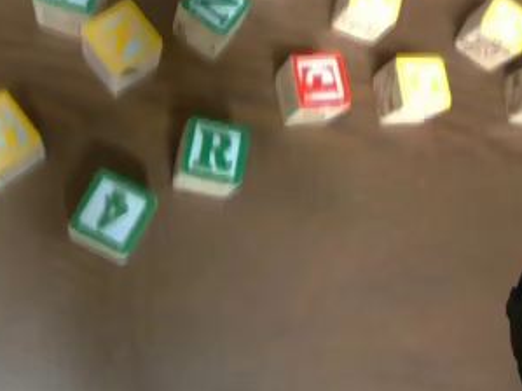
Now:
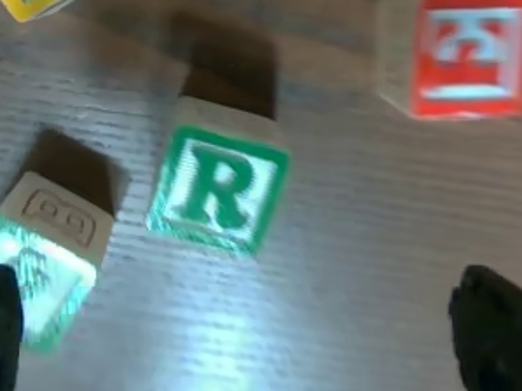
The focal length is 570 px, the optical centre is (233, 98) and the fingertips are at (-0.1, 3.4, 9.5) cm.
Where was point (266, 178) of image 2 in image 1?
[237, 142]
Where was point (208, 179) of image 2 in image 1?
[209, 144]
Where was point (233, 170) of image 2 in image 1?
[221, 138]
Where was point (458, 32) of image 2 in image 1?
[312, 70]
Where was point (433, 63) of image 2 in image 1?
[305, 84]
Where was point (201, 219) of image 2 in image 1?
[207, 166]
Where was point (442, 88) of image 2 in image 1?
[312, 94]
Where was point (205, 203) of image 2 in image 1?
[209, 157]
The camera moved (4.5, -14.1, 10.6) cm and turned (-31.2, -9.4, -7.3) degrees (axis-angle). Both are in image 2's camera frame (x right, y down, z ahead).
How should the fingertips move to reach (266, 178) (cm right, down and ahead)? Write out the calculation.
In image 1: (237, 142)
Lens distortion: small
Corrected for the turn = (237, 142) rotated by (31.2, 9.4, 7.3) degrees = (355, -185)
Disparity in y = -185 - 178 = -363 px
Pixels from centre = -185 - 98 = -283 px
Depth = (focal length * move down - pixels from centre * move ahead) / disparity = (570 * (-14.1) - (-283) * 10.6) / (-363) = (-8037 - (-2999.8)) / (-363) = -5037.2 / (-363) = 13.9 cm
Right of the camera = (x - centre x) * depth / focal length = (266 - 233) * 13.9 / 570 = 0.8 cm
Down from the camera = (y - centre y) * depth / focal length = (178 - 98) * 13.9 / 570 = 2.0 cm
From the fingertips = (right, down, depth) - fingertips = (0.8, 2.0, 13.9) - (-0.1, 3.4, 9.5) = (0.9, -1.4, 4.4) cm
Between the fingers? no
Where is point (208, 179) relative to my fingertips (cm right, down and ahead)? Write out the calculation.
In image 1: (209, 144)
Lens distortion: small
Corrected for the turn = (209, 144) rotated by (31.2, 9.4, 7.3) degrees = (323, -185)
Disparity in y = -185 - 179 = -364 px
Pixels from centre = -185 - 98 = -283 px
Depth = (focal length * move down - pixels from centre * move ahead) / disparity = (570 * (-14.1) - (-283) * 10.6) / (-364) = (-8037 - (-2999.8)) / (-364) = -5037.2 / (-364) = 13.8 cm
Right of the camera = (x - centre x) * depth / focal length = (208 - 233) * 13.8 / 570 = -0.6 cm
Down from the camera = (y - centre y) * depth / focal length = (179 - 98) * 13.8 / 570 = 2.0 cm
From the fingertips = (right, down, depth) - fingertips = (-0.6, 2.0, 13.8) - (-0.1, 3.4, 9.5) = (-0.5, -1.4, 4.3) cm
Between the fingers? no
